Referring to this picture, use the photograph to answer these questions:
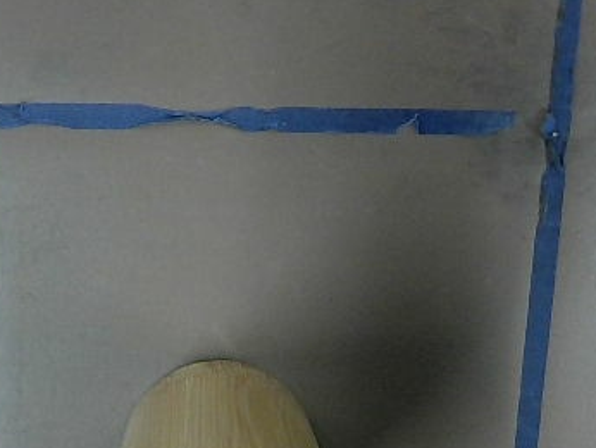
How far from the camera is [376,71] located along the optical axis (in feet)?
1.037

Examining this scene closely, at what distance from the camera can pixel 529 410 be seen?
34.4 cm

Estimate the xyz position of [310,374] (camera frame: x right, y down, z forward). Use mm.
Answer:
(5, 63, 332)

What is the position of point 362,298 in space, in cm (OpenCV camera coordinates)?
(2.6, 3.1, 32.9)

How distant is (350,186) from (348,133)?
0.021m

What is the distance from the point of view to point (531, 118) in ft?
1.065

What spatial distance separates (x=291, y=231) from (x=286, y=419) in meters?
0.076

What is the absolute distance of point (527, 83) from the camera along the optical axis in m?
0.322

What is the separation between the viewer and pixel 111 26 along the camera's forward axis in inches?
11.96

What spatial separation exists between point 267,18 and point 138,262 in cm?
10.9

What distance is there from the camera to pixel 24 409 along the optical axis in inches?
12.71

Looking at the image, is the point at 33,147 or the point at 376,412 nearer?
the point at 33,147

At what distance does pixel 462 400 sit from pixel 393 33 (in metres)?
0.154

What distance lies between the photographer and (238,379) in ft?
1.015

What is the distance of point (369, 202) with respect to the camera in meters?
0.324

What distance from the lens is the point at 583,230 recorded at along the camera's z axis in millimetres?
334

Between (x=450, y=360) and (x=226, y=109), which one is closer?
(x=226, y=109)

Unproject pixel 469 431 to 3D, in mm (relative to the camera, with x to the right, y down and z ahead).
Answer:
(73, 89, 342)

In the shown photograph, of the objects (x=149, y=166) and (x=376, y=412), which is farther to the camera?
(x=376, y=412)

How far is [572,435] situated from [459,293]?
0.081 m

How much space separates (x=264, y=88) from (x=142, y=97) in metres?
0.048
